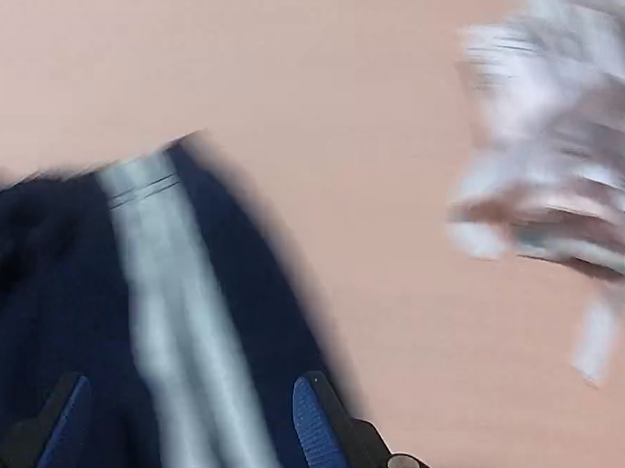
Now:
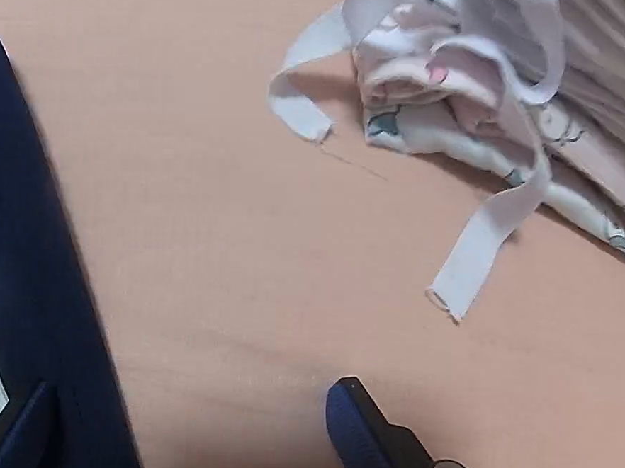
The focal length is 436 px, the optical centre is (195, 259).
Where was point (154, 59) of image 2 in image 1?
[286, 132]
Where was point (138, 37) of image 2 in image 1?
[269, 114]
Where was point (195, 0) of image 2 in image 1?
[306, 80]
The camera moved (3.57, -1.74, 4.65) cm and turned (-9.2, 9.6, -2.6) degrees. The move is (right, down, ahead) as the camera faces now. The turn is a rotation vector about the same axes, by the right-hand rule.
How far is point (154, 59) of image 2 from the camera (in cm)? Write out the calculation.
In image 1: (286, 132)
Lens distortion: too large to triangulate
Estimated depth ≈ 18.1 cm
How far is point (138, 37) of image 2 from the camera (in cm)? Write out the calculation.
In image 1: (269, 114)
Lens distortion: too large to triangulate
Estimated depth ≈ 18.7 cm
